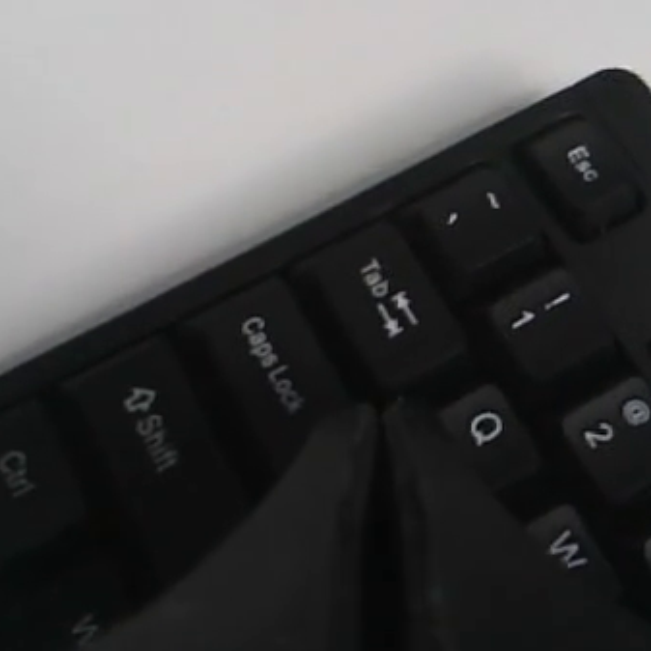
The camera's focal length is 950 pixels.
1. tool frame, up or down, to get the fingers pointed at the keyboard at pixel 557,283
Up
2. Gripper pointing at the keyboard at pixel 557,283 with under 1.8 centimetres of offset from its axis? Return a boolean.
False
